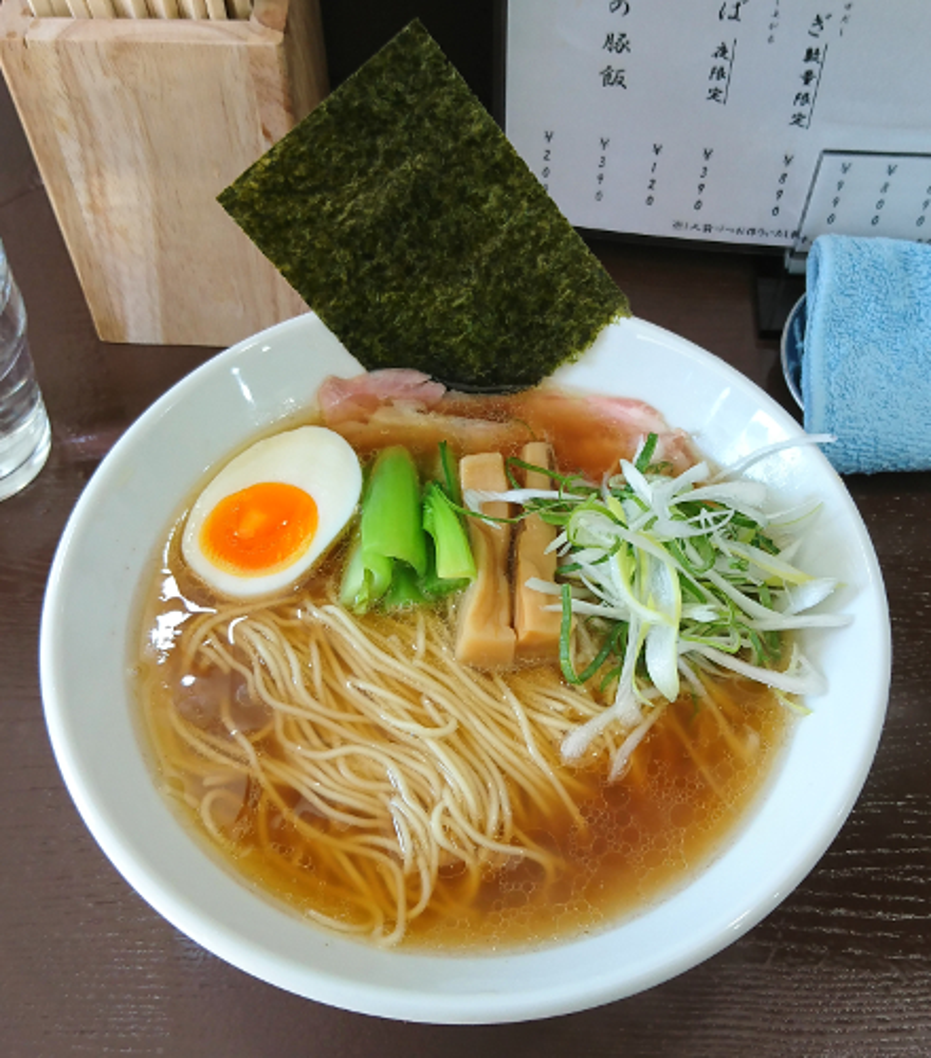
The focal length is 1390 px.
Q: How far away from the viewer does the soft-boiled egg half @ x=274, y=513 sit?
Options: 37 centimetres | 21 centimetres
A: 37 centimetres
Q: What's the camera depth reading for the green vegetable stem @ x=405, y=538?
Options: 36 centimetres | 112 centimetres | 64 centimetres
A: 36 centimetres
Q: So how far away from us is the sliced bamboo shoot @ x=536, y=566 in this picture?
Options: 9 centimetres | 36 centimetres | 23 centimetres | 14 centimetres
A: 36 centimetres
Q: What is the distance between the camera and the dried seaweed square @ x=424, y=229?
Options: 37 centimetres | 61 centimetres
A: 37 centimetres
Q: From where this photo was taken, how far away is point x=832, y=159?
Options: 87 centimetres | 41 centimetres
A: 41 centimetres
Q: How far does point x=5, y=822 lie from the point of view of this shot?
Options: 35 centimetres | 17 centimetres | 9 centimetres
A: 35 centimetres
